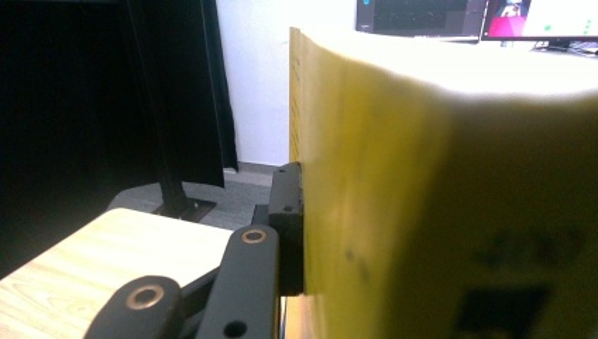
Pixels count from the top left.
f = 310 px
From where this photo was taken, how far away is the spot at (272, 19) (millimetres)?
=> 1662 millimetres
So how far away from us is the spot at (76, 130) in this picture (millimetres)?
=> 1281 millimetres
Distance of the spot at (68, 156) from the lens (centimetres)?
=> 126.2 centimetres
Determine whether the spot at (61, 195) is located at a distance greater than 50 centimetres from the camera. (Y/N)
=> Y
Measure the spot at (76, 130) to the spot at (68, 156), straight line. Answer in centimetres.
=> 11.2 centimetres
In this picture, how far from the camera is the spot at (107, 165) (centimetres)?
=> 144.9 centimetres
